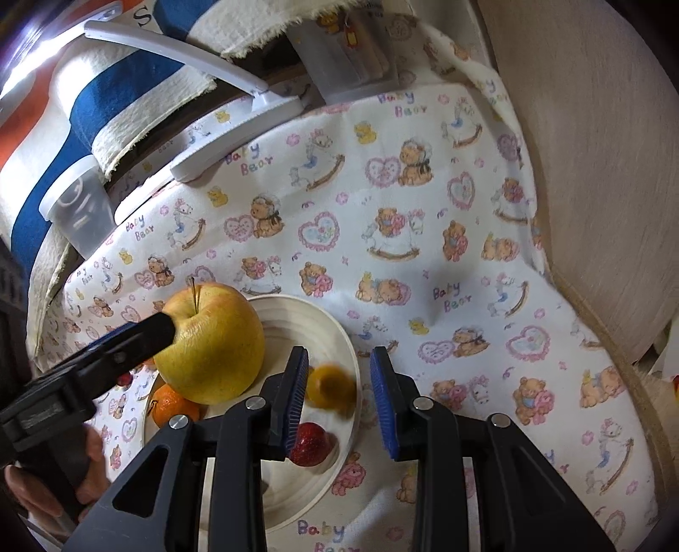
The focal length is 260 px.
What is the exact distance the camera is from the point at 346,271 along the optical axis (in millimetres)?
229

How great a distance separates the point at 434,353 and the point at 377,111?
0.629 ft

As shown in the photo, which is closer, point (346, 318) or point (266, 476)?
point (266, 476)

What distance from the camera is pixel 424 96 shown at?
163 millimetres

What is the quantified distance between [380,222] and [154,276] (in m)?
0.234

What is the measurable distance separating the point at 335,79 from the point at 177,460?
0.848 ft

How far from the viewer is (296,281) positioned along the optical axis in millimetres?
242

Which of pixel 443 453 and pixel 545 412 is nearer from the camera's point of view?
pixel 443 453

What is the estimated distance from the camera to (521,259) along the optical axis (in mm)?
209

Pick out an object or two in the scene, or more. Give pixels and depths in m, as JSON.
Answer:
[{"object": "bear-print cloth", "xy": [425, 212], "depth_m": 0.194}, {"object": "small yellow fruit", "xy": [331, 385], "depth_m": 0.144}]

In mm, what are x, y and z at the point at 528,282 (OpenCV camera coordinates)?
(167, -4, 187)

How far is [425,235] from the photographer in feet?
0.648

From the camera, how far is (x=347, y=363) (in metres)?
0.157

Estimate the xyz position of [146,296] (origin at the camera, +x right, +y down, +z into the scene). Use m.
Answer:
(-0.221, 0.011, 0.239)

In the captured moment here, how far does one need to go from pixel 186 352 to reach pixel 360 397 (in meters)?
0.106

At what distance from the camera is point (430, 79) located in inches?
7.27

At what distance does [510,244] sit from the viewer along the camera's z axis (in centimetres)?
21.4

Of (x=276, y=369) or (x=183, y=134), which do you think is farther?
(x=183, y=134)
